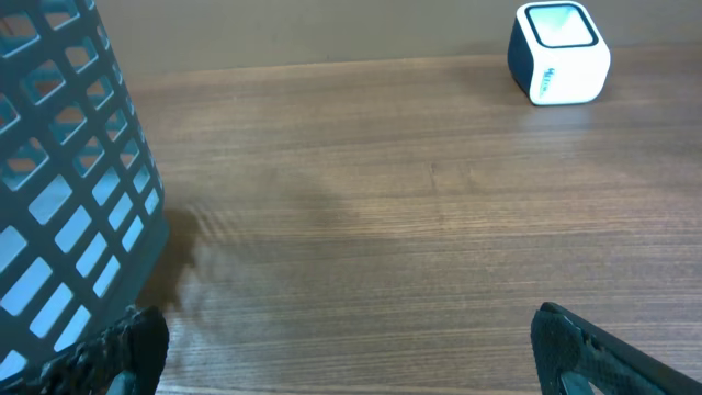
* **deeper of the point at (133, 94) and the point at (140, 227):** The point at (133, 94).
* **the point at (80, 212) camera range:** 0.213 meters.
* **lens-to-point at (536, 230) distance:** 0.299 meters.
* **depth of the point at (264, 35):** 0.562 meters.
* **more distant of the point at (216, 281) / the point at (661, 51):** The point at (661, 51).
* **d(the point at (661, 51), the point at (536, 230)):** 0.470 meters.
